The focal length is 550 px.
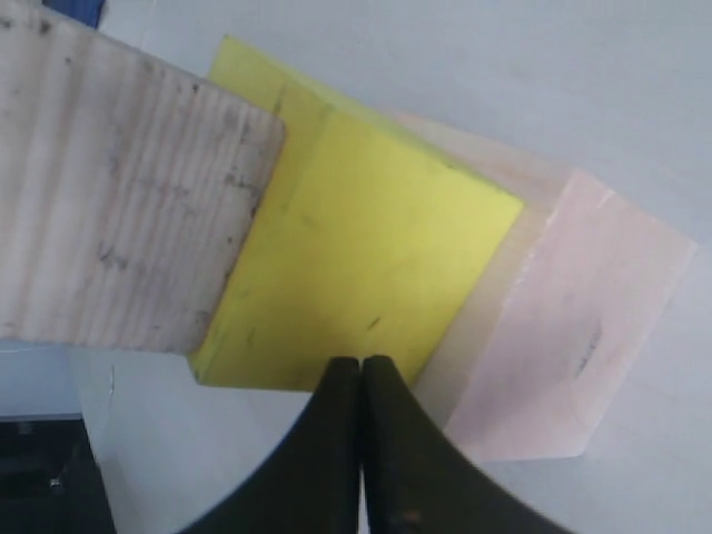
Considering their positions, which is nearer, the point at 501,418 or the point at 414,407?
the point at 414,407

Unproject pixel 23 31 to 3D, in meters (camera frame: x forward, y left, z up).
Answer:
(0.072, 0.043, 0.028)

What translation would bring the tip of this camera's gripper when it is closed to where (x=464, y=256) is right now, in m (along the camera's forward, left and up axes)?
(0.005, -0.024, 0.031)

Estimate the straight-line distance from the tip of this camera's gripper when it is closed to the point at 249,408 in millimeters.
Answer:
245

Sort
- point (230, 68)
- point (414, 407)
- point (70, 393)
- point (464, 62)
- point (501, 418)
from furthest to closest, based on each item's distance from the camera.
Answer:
point (70, 393), point (464, 62), point (501, 418), point (230, 68), point (414, 407)

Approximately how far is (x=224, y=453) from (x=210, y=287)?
290 mm

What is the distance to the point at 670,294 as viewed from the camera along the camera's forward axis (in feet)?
0.586

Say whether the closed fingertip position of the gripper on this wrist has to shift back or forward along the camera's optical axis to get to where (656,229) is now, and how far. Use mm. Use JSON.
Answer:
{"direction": "forward", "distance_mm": 34}

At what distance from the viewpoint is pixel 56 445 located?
1442 mm

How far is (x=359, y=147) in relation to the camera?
0.099 m

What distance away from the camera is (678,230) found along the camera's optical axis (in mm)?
182

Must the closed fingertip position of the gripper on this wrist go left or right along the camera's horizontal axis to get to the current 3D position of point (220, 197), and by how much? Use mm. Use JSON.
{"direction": "left", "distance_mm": 25}

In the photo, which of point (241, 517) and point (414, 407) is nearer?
point (241, 517)

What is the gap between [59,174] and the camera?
0.081 meters

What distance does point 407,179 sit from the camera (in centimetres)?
10.7

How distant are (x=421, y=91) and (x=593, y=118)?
99 millimetres

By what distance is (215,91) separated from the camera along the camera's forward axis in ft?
0.288

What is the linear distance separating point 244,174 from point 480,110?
18.4 cm

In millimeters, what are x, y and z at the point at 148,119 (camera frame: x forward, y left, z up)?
(85, 31, 19)

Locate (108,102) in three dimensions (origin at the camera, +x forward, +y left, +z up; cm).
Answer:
(8.1, 3.6, 2.1)

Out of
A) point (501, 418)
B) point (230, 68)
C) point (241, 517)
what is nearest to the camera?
point (241, 517)

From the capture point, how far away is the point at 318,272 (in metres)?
0.106

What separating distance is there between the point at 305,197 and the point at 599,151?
0.151m

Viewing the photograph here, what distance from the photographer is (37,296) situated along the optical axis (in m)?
0.085

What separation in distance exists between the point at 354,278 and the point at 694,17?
6.53 inches

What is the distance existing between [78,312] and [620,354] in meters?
0.154

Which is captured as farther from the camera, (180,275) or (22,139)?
(180,275)
